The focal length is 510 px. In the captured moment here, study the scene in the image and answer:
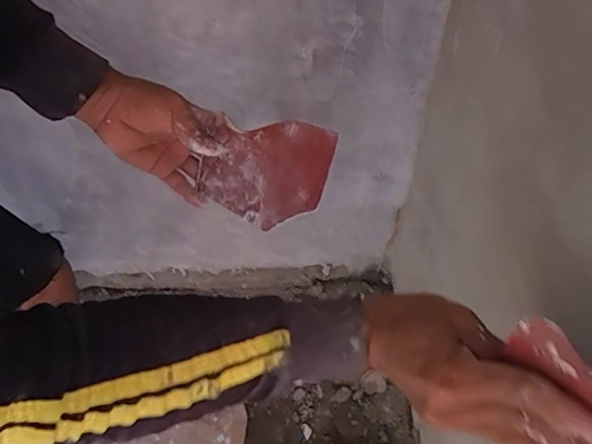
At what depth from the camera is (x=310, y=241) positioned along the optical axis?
39.17 inches

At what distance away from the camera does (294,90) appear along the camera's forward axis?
719mm

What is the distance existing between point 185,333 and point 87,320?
64mm

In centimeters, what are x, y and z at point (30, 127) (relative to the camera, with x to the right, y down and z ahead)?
(-40.4, -14.3, 77.1)

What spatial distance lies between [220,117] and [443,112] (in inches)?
11.54

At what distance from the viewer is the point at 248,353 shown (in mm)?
351

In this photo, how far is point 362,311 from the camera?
372 millimetres

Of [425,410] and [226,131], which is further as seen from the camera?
[226,131]

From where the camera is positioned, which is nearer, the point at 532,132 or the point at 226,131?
the point at 532,132

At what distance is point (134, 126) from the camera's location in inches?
19.32

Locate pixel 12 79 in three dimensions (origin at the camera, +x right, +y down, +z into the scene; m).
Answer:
(-0.251, -0.126, 0.449)

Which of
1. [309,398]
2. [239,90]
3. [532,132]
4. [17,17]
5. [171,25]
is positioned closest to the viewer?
[532,132]

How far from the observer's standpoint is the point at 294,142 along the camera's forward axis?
478mm

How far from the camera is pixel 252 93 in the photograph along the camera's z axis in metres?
0.729

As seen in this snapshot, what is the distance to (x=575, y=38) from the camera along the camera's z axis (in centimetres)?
32.0

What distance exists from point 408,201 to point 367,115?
20.4 centimetres

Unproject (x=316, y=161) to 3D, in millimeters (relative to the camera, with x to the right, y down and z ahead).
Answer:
(20, -56, 476)

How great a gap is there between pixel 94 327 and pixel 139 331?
28mm

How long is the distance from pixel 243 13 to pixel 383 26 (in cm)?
17.6

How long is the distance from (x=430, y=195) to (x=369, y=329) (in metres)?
0.410

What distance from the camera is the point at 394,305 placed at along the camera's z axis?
1.217 ft

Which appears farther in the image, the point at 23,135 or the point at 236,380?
the point at 23,135

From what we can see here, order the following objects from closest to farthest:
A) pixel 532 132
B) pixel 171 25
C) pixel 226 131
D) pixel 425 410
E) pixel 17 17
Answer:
pixel 425 410 < pixel 532 132 < pixel 17 17 < pixel 226 131 < pixel 171 25
